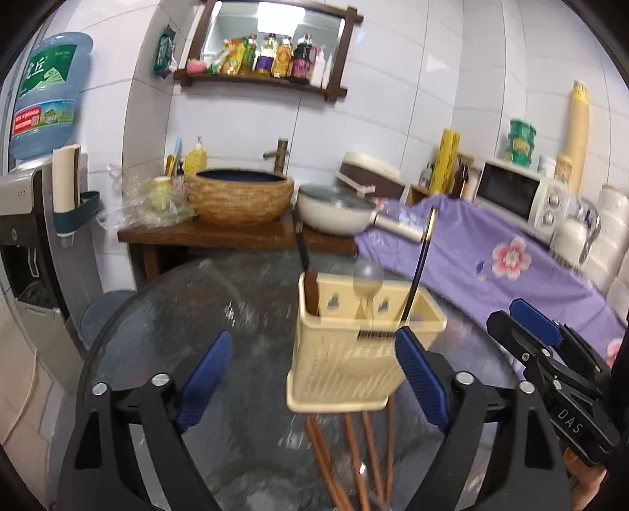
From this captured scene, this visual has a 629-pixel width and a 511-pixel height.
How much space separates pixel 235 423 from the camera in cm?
22.4

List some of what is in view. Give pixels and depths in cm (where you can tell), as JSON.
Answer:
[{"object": "water dispenser", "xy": [24, 236]}, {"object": "white pan", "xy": [334, 214], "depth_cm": 74.2}, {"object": "brown-handled utensil", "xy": [311, 289], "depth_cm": 22.3}, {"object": "microwave", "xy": [515, 197], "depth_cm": 69.5}, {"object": "woven basin", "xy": [240, 197], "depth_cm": 65.5}, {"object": "round glass table", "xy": [157, 334]}]

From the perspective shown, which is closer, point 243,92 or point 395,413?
point 395,413

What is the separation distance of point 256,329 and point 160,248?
526 mm

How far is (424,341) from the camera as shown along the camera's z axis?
210 millimetres

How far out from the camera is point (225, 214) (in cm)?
68.2

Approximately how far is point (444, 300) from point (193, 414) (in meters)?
0.633

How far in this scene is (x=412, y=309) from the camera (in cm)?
26.2

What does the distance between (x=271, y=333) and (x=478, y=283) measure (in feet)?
2.277

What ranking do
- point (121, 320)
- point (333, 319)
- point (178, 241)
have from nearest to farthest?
point (333, 319), point (121, 320), point (178, 241)

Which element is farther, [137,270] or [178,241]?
[137,270]

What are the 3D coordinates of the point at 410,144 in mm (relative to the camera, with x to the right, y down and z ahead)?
(524, -651, 1119)

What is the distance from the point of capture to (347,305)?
0.262 metres

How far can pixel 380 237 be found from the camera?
31.98 inches

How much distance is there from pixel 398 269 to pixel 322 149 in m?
0.668

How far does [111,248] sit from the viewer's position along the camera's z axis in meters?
0.627

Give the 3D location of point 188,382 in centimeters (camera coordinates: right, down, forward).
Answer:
(-4.5, 4.2, 7.0)

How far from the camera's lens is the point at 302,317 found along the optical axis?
0.188m
